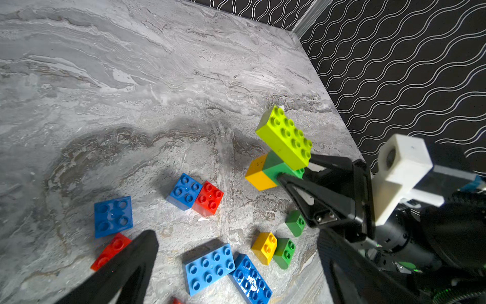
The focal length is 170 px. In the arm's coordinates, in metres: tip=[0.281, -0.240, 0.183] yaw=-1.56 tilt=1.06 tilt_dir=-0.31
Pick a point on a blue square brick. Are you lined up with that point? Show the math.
Blue square brick: at (114, 221)
Spot straight below the gripper: (176, 243)
Offset right in the image ≈ -0.074 m
Offset up in the image ≈ 0.019 m
Image right, in the arm's axes = (cos(yaw), sin(yaw)) = (cos(-1.56), sin(-1.56)) = (0.011, -1.000)
Image up, in the arm's axes = (-sin(yaw), cos(yaw)) = (1.000, 0.011)
Move = offset right × image right + offset up × image up = -0.074 × (0.011, -1.000) + 0.019 × (1.000, 0.011) = (0.018, 0.074) m
New position = tip + move = (0.281, -0.240) + (0.018, 0.074) = (0.299, -0.166) m
Length of the move = √(0.018² + 0.074²) = 0.076 m
Lined up (within 0.02 m)? 0.076 ≥ 0.02, so no
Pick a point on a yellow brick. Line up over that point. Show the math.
Yellow brick: at (264, 247)
Spot straight below the gripper: (176, 243)
Offset right in the image ≈ 0.124 m
Offset up in the image ≈ -0.005 m
Image right, in the arm's axes = (cos(yaw), sin(yaw)) = (cos(-1.56), sin(-1.56)) = (0.011, -1.000)
Image up, in the arm's axes = (-sin(yaw), cos(yaw)) = (1.000, 0.011)
Move = offset right × image right + offset up × image up = 0.124 × (0.011, -1.000) + (-0.005) × (1.000, 0.011) = (-0.004, -0.124) m
New position = tip + move = (0.281, -0.240) + (-0.004, -0.124) = (0.277, -0.364) m
Length of the move = √((-0.004)² + (-0.124)²) = 0.124 m
Lined up before moving (within 0.02 m)? 0.124 ≥ 0.02, so no
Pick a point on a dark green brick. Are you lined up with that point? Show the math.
Dark green brick: at (286, 246)
Spot straight below the gripper: (176, 243)
Offset right in the image ≈ 0.167 m
Offset up in the image ≈ -0.004 m
Image right, in the arm's axes = (cos(yaw), sin(yaw)) = (cos(-1.56), sin(-1.56)) = (0.011, -1.000)
Image up, in the arm's axes = (-sin(yaw), cos(yaw)) = (1.000, 0.011)
Move = offset right × image right + offset up × image up = 0.167 × (0.011, -1.000) + (-0.004) × (1.000, 0.011) = (-0.002, -0.167) m
New position = tip + move = (0.281, -0.240) + (-0.002, -0.167) = (0.279, -0.407) m
Length of the move = √((-0.002)² + (-0.167)²) = 0.167 m
Lined up (within 0.02 m)? 0.167 ≥ 0.02, so no
